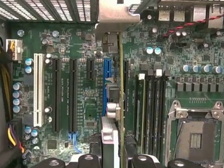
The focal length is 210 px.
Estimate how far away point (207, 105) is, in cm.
26.5
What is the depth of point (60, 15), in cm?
21.5
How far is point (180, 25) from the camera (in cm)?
25.5
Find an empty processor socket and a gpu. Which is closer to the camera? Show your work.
Empty processor socket: pixel (195, 135), depth ~ 26.5 cm
Gpu: pixel (109, 155), depth ~ 13.0 cm
Depths: 13.0 < 26.5
Closer to the camera: gpu
